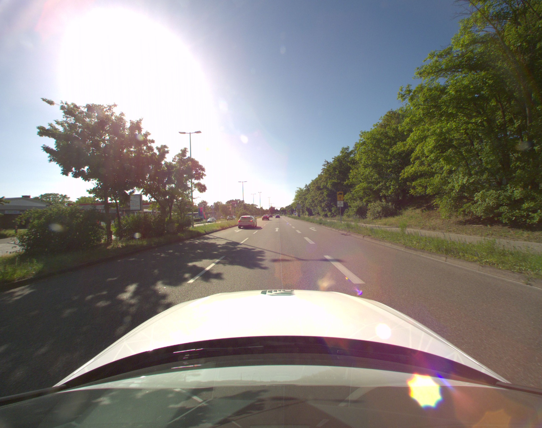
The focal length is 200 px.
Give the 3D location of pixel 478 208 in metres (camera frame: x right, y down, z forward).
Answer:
(10.01, -0.21, 9.96)

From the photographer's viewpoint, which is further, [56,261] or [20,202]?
[20,202]

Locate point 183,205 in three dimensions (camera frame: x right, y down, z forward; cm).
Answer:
(-815, -65, 1813)

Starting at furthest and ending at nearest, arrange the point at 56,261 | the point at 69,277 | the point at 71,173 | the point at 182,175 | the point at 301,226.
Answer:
the point at 301,226 > the point at 182,175 > the point at 71,173 > the point at 56,261 > the point at 69,277

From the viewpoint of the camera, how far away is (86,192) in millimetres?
10501

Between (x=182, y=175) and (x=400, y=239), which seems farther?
(x=182, y=175)

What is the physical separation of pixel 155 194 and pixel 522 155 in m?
19.2

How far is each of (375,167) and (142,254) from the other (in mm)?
21687

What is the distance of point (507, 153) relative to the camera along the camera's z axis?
9.35m

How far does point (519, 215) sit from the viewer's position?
31.9 feet

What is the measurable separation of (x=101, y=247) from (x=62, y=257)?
1.69 metres

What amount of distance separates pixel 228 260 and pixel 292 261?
7.24 ft

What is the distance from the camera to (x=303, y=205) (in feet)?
229

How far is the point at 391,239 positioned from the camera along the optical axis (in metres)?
9.81

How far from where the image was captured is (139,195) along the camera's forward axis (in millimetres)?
14989

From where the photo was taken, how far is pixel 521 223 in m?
9.27

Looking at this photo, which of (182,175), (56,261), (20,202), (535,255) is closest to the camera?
(535,255)

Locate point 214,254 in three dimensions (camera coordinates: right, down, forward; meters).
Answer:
(-2.40, 1.64, 8.04)

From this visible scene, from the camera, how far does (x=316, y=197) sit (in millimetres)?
47251

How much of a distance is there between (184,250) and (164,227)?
5.79 metres

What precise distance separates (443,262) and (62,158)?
13773 mm

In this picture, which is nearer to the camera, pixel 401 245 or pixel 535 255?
pixel 535 255

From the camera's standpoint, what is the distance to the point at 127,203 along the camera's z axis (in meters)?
11.5
